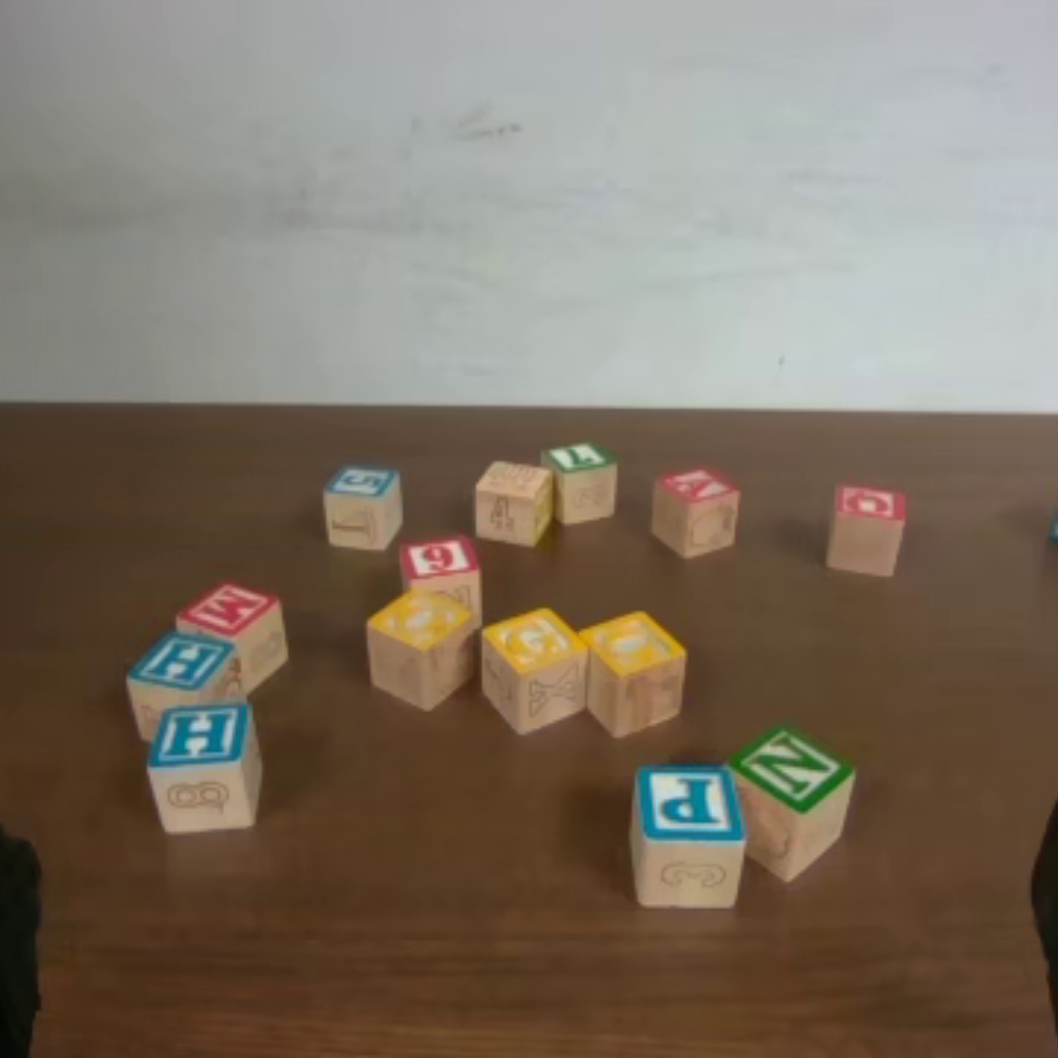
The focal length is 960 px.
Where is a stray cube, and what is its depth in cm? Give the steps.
Location: (686, 821)
Edges: (687, 768), (687, 906)
Size in the image = 906 - 768 = 138 px
Actual size ≈ 4.1 cm
Depth = focal length · actual size / size in the image = 960 · 4.1 / 138 = 28.5 cm
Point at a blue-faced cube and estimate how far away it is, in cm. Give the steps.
Location: (201, 762)
Edges: (198, 706), (210, 829)
Size in the image = √((210 - 198)² + (829 - 706)²) = 124 px
Actual size ≈ 4.1 cm
Depth = focal length · actual size / size in the image = 960 · 4.1 / 124 = 31.7 cm
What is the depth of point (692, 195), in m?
0.554
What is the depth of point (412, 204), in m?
0.565
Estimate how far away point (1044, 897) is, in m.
0.091
